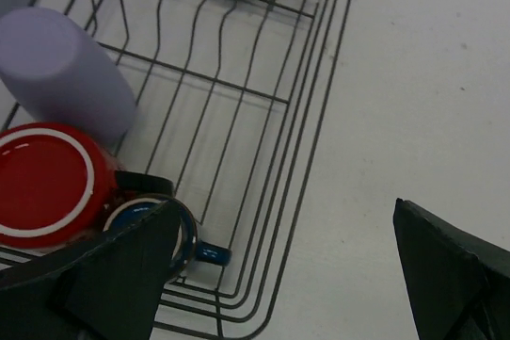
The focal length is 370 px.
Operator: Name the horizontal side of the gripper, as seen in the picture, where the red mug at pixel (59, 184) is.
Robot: left
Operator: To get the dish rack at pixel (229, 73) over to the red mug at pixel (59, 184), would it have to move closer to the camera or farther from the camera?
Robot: closer
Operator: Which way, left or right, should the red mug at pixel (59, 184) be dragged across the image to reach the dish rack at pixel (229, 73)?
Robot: right
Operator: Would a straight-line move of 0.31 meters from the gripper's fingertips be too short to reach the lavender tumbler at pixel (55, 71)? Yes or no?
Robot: no
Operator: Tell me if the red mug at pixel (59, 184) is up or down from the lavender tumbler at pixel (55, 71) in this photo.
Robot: down
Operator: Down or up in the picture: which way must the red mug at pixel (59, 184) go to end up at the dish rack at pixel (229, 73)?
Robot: up
